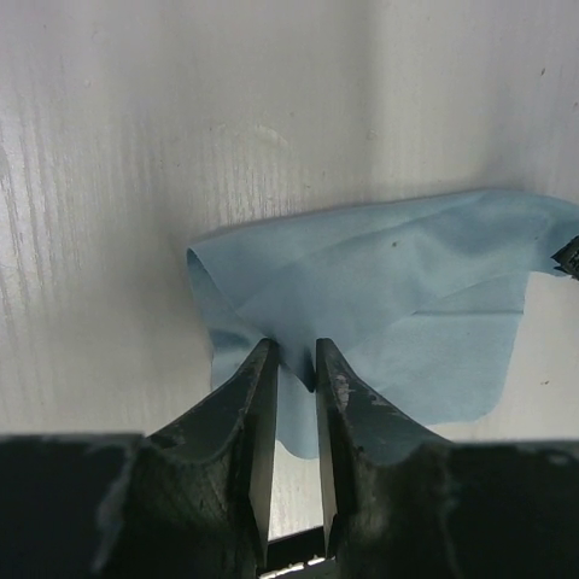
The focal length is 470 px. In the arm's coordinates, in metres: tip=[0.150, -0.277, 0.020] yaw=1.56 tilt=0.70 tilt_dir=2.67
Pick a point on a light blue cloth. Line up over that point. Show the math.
Light blue cloth: at (391, 290)
Going straight down, the gripper lands at: (288, 343)
Gap right in the image ≈ 0.039 m
Gap up in the image ≈ 0.014 m
Image right, in the arm's axes = (cos(yaw), sin(yaw)) = (cos(1.56), sin(1.56)) = (0.011, 1.000)
Image up, in the arm's axes = (-sin(yaw), cos(yaw)) = (-1.000, 0.011)
Move = gap right × image right + gap up × image up = 0.039 × (0.011, 1.000) + 0.014 × (-1.000, 0.011) = (-0.014, 0.039) m
Target = tip + move = (0.150, -0.277) + (-0.014, 0.039) = (0.136, -0.238) m
Length of the move = √((-0.014)² + 0.039²) = 0.041 m
Lined up to begin with (within 0.02 m)? 0.041 ≥ 0.02, so no
